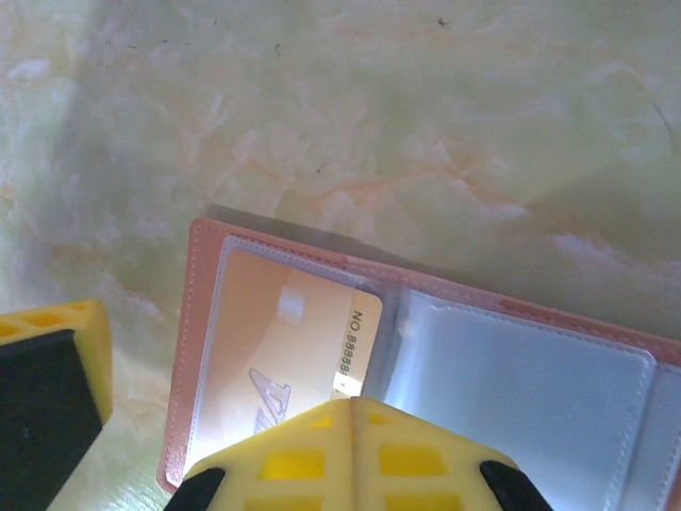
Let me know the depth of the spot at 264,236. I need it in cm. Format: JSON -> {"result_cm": 13.9}
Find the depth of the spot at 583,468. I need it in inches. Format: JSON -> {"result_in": 4.0}
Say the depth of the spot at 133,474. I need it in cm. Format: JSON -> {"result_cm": 17.0}
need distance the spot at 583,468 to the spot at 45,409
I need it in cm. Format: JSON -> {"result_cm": 13.8}
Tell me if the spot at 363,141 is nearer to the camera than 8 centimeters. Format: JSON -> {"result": false}
